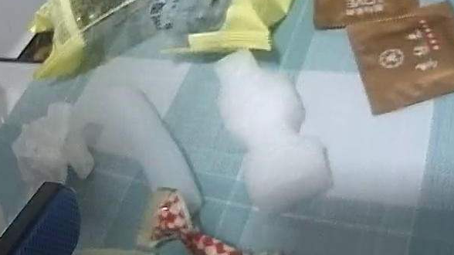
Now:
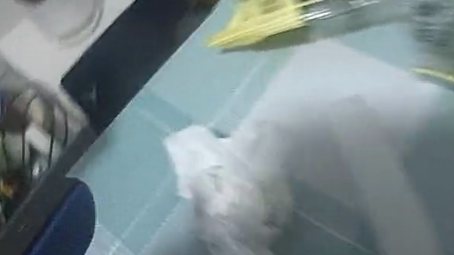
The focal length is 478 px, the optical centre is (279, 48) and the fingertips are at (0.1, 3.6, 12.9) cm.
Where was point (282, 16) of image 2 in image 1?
[71, 42]
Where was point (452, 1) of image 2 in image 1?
out of view
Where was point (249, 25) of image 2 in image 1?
[55, 56]
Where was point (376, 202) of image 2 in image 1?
[142, 145]
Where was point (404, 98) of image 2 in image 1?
[163, 77]
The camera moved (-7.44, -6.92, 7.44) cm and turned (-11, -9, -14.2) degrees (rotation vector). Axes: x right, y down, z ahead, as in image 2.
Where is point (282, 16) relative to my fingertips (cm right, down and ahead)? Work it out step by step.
Same point in image 1: (71, 42)
Lens distortion: too large to triangulate
Depth ≈ 20.1 cm
Right of the camera = (x − centre x) × depth ÷ focal length = (282 − 279) × 20.1 ÷ 478 = 0.1 cm
Down from the camera = (y − centre y) × depth ÷ focal length = (16 − 48) × 20.1 ÷ 478 = -1.3 cm
Offset = (right, down, depth) − fingertips = (0.1, -1.3, 20.1) − (0.1, 3.6, 12.9) = (0.0, -4.9, 7.2) cm
Between the fingers? no
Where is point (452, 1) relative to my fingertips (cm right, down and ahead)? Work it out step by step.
Same point in image 1: out of view, so can't triangulate
Depth ≈ 20.6 cm
Right of the camera ≈ 7.8 cm
Down from the camera ≈ -2.1 cm
Offset = (right, down, depth) − fingertips = (7.8, -2.1, 20.6) − (0.1, 3.6, 12.9) = (7.7, -5.7, 7.7) cm
Between the fingers? no
